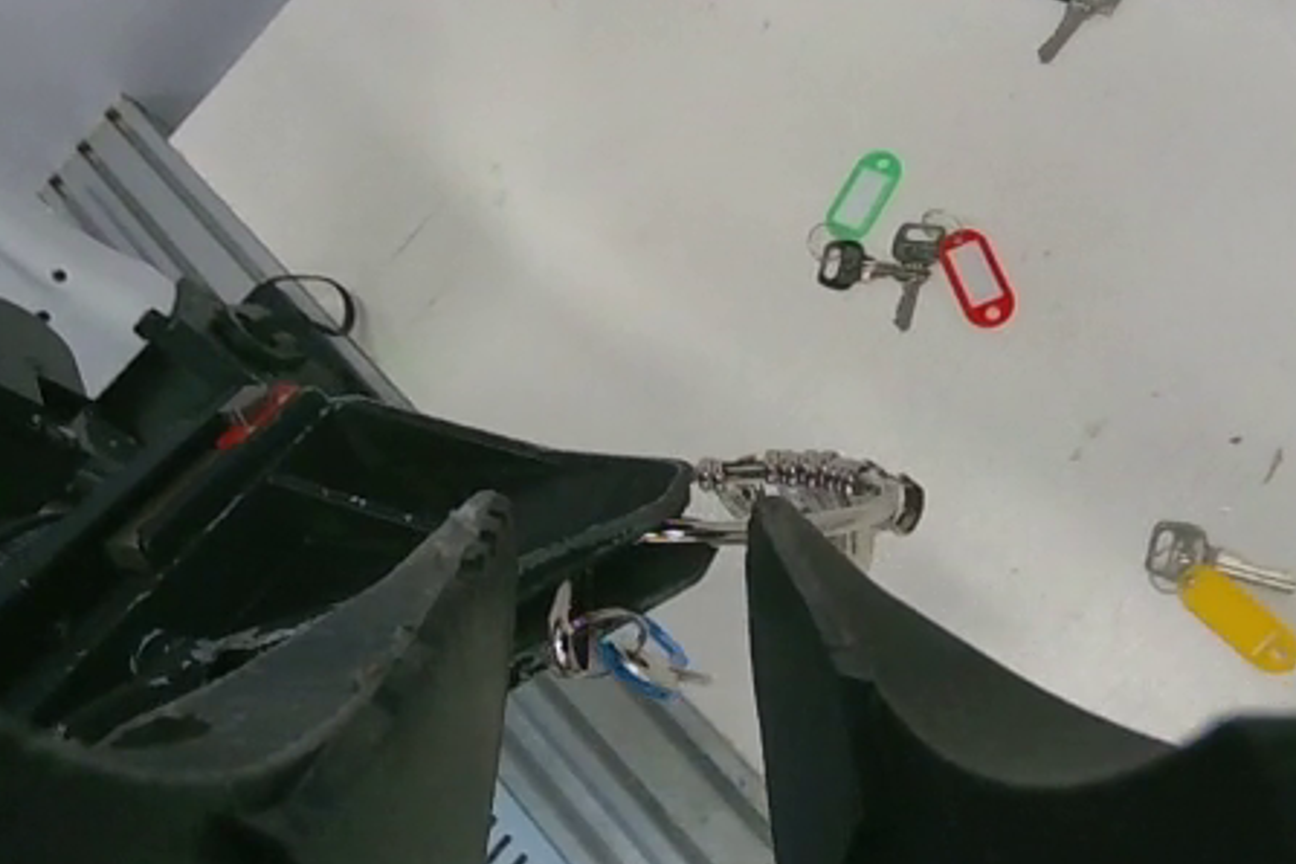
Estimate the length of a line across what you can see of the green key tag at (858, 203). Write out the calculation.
Physical span ≈ 4.7 cm
Opposite edges: (839, 236), (888, 154)
Span in the image = √((888 - 839)² + (236 - 154)²) = 96 px
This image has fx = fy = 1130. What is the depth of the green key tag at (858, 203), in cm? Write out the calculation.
Distance from the camera = focal length · physical span / span in the image = 1130 · 4.7 / 96 = 55.3 cm
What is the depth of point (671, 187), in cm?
57.9
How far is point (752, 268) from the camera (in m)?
0.55
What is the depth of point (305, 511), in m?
0.21
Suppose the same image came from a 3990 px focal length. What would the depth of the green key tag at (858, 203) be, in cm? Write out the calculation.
Distance from the camera = focal length · physical span / span in the image = 3990 · 4.7 / 96 = 195.3 cm
